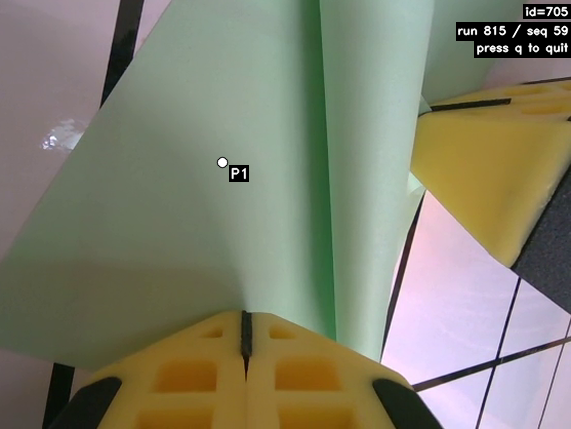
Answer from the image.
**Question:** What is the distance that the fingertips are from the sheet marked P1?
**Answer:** It's 1.6 inches.

